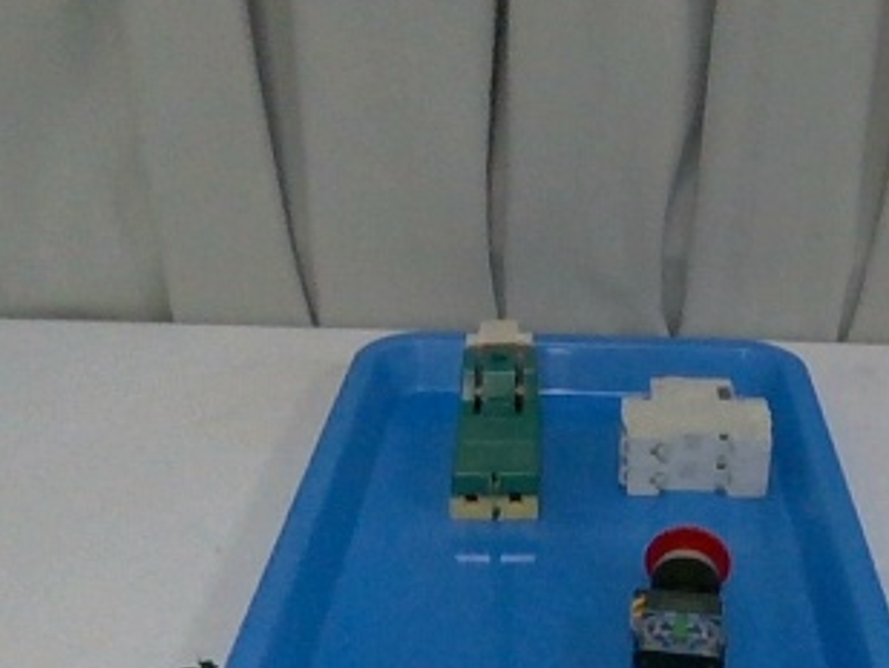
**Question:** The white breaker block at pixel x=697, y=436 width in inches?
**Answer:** 2.9 inches.

